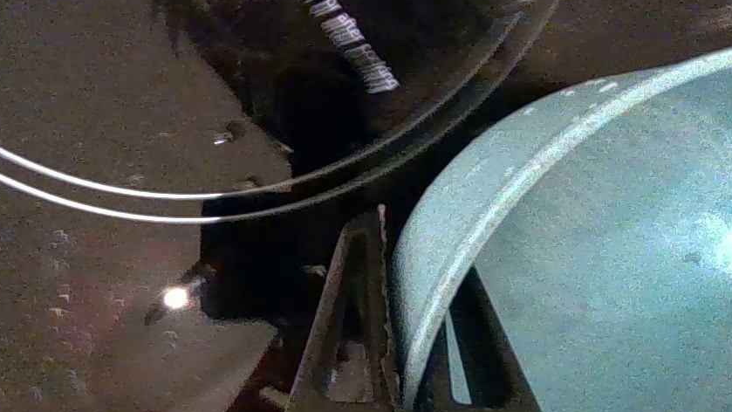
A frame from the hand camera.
Question: Please compute the straight-line distance between the teal-blue bowl near (650, 284) and the spot at (118, 109). In m, please. Number only.
Answer: 0.142

Question: How far is the spot at (552, 285) from the spot at (51, 16) (m)? Number only.
Answer: 0.137

Question: camera to the spot at (51, 16) distance pls
In m, please. Number only.
Answer: 0.124

Question: Taking 0.2 m as the threshold, is the teal-blue bowl near (650, 284) beyond it from the camera? (Y/N)
Answer: N

Question: hey which is further back, the spot at (118, 109) or the spot at (712, 284)
Answer: spot at (712, 284)

